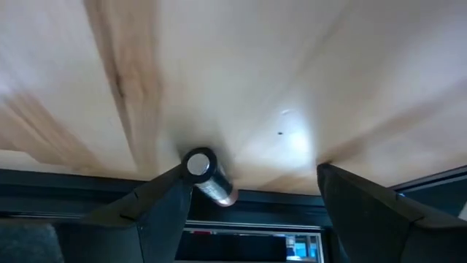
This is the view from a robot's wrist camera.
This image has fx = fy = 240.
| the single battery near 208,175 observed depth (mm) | 95 |
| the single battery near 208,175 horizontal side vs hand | left |
